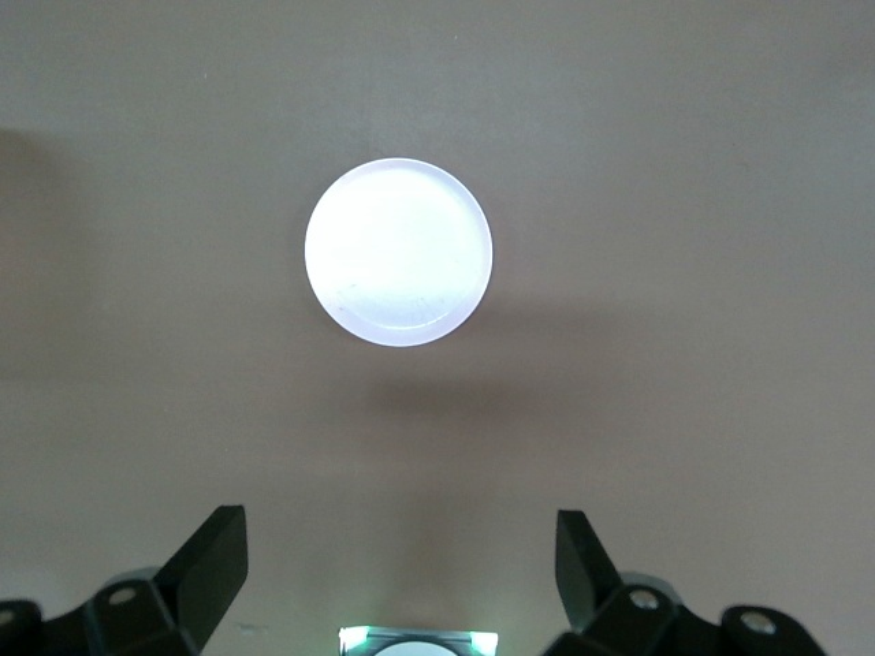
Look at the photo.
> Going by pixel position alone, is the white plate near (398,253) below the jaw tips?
no
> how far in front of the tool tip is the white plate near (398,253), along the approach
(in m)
roughly 0.383 m
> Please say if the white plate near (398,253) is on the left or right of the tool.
left
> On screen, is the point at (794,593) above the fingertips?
no
